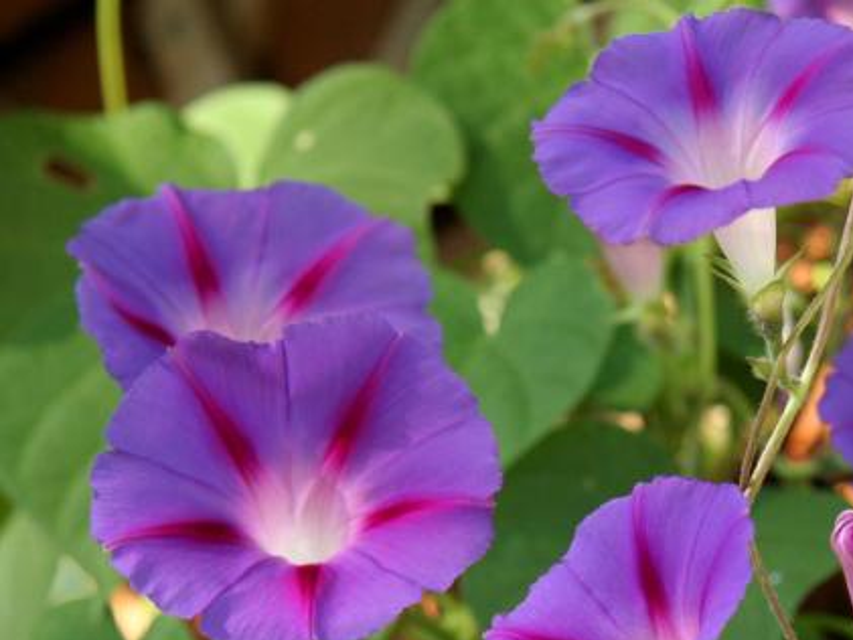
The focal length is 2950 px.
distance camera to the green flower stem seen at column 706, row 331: 66.7cm
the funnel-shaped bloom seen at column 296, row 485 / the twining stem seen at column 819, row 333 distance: 8.9cm
